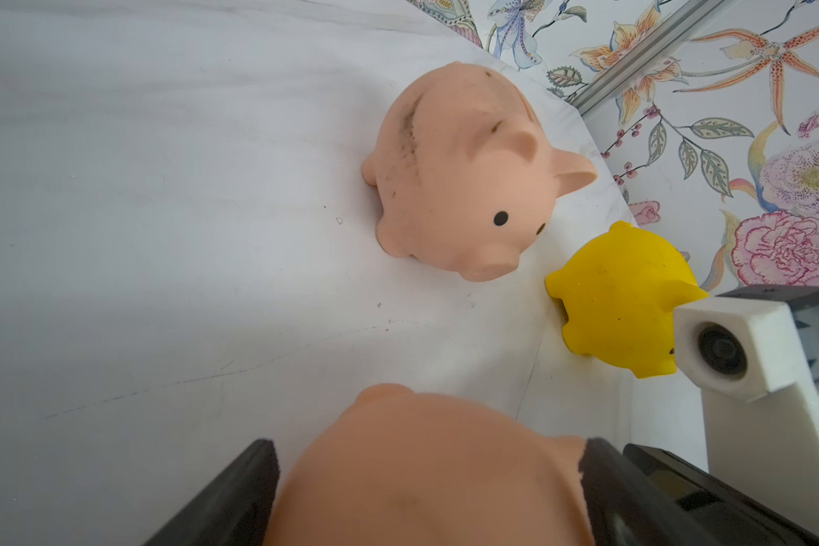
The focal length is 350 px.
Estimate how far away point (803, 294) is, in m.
0.118
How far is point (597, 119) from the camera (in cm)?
75.2
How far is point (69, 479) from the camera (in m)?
0.102
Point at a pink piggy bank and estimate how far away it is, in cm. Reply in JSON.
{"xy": [464, 167], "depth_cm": 16.3}
